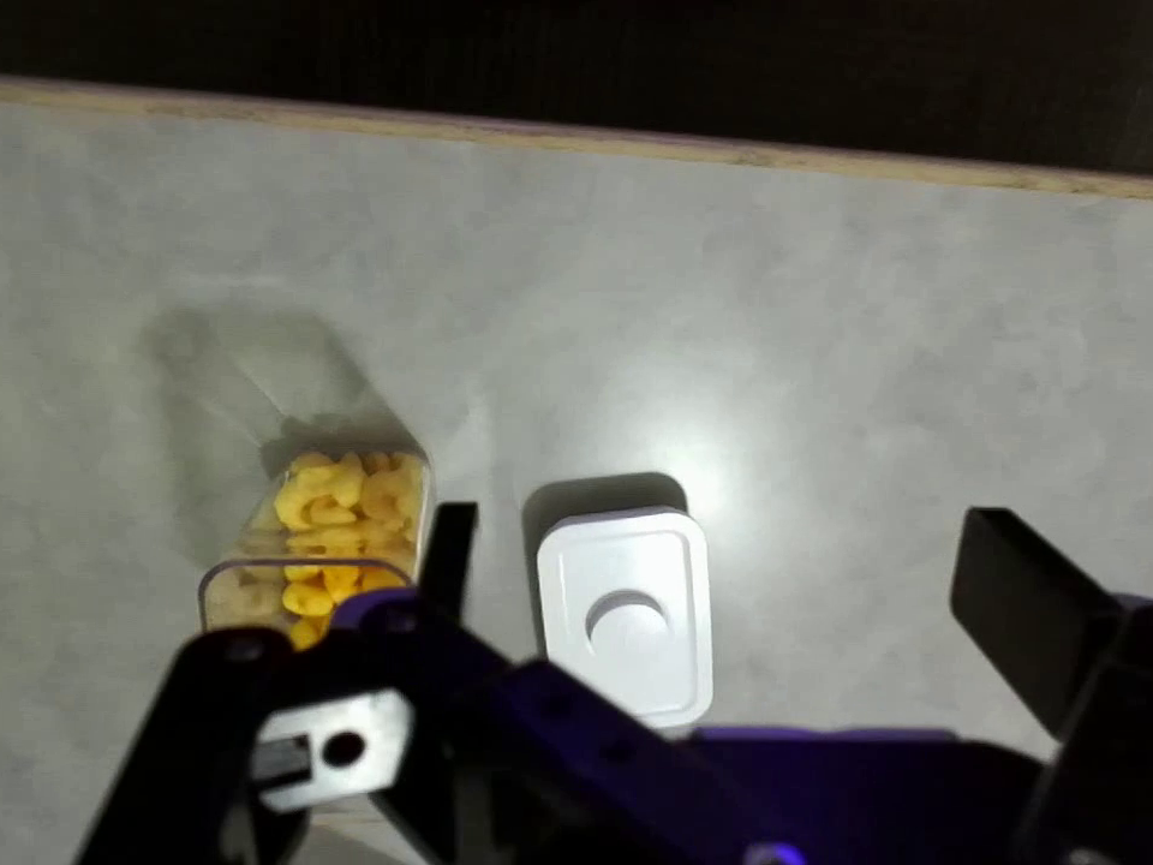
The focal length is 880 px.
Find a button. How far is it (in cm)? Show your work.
Position in the image: (628, 625)
Edges: (587, 636), (664, 617)
Span in the image = √((664 - 587)² + (636 - 617)²) = 79 px
Physical span ≈ 5.1 cm
Depth = focal length · physical span / span in the image = 880 · 5.1 / 79 = 56.8 cm
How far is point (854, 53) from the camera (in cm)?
123.6
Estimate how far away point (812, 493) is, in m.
0.57
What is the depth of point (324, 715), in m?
0.11
